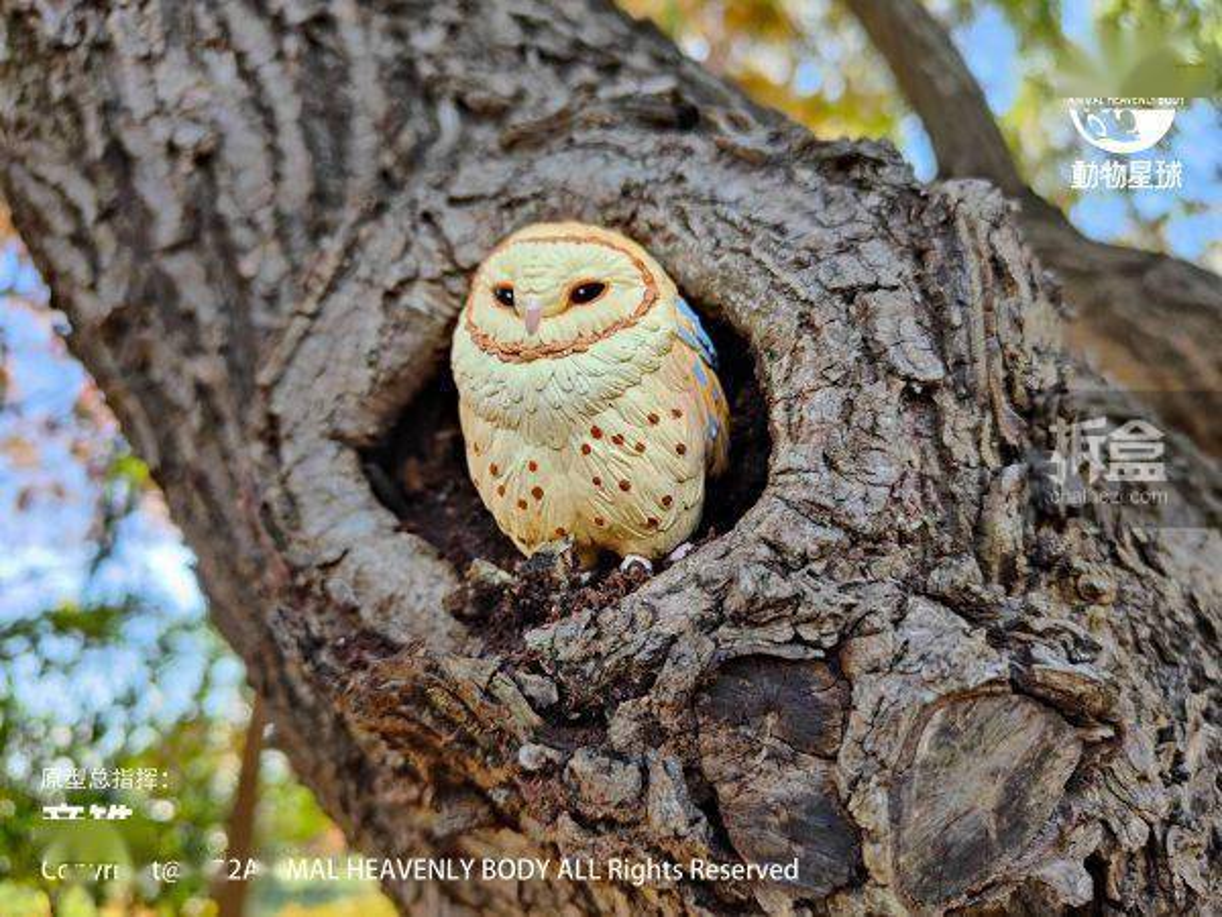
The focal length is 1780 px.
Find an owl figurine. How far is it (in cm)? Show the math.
Location: (585, 394)
Edges: (536, 227), (646, 565)
Size in the image = √((646 − 536)² + (565 − 227)²) = 355 px
Real size ≈ 7.3 cm
Distance from the camera = focal length × real size / size in the image = 1780 × 7.3 / 355 = 36.6 cm
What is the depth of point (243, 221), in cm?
42.1
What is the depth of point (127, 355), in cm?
42.7
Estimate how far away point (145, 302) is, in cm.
42.4
